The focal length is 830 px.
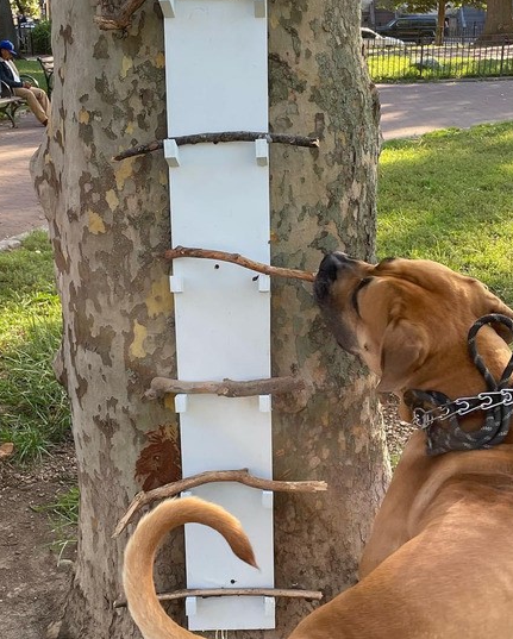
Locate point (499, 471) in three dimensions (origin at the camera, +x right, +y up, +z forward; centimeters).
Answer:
(64, -40, 222)

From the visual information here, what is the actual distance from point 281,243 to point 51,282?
419 cm

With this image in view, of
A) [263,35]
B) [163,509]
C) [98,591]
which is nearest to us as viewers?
[163,509]

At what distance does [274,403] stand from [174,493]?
0.39m

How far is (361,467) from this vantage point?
8.84 feet

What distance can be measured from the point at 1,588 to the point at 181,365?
153cm

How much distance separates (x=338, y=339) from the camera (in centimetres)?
242

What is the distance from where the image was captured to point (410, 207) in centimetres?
812

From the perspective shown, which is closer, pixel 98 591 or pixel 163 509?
pixel 163 509

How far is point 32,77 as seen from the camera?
21771 millimetres

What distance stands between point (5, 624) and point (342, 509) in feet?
4.60

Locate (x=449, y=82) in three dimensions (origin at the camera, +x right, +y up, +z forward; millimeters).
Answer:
(5067, 6240, 22737)

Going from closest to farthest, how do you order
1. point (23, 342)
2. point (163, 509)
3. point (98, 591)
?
point (163, 509) < point (98, 591) < point (23, 342)

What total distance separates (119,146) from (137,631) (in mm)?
1508

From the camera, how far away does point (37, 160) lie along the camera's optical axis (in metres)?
2.62

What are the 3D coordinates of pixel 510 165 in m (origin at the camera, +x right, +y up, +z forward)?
(2.96, 1.79, 10.08)

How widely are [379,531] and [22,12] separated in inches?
2046

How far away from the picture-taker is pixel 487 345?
96.1 inches

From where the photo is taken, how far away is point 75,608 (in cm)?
290

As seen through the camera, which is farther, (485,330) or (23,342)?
(23,342)

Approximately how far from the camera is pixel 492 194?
8.68m

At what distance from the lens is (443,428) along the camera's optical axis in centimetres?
231
